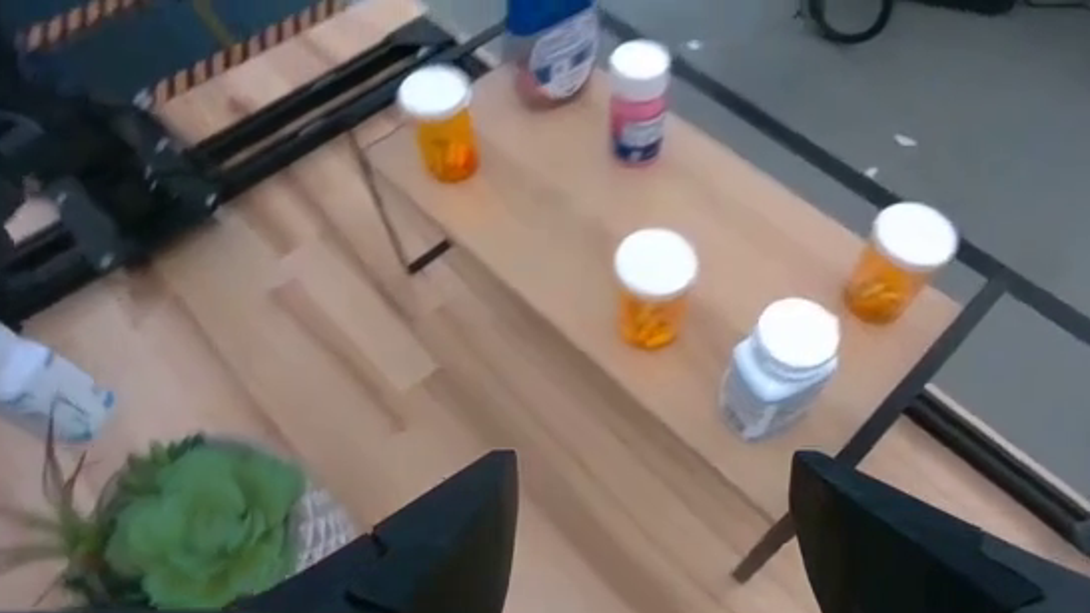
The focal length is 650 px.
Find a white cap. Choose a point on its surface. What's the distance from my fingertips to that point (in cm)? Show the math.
Where the fingertips would meet: at (663, 474), depth: about 10.9 cm
White cap: at (655, 260), depth: about 35.6 cm
Forward = object depth - fingertip depth = 35.6 - 10.9 = 24.7 cm
Right of the fingertips: about 2.0 cm
Down from the fingertips: about -7.5 cm
Total distance = sqrt(forward^2 + right^2 + down^2) = sqrt(24.7^2 + 2.0^2 + (-7.5)^2) = 25.9 cm
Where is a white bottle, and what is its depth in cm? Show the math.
Location: (779, 372)
Edge pixels: (741, 343), (816, 396)
Size in the image = sqrt((816 - 741)^2 + (396 - 343)^2) = 92 px
Physical size: about 4.7 cm
Depth = focal length * physical size / size in the image = 650 * 4.7 / 92 = 33.2 cm
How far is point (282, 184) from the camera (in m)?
0.676
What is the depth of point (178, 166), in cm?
63.6
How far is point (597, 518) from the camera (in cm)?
50.4
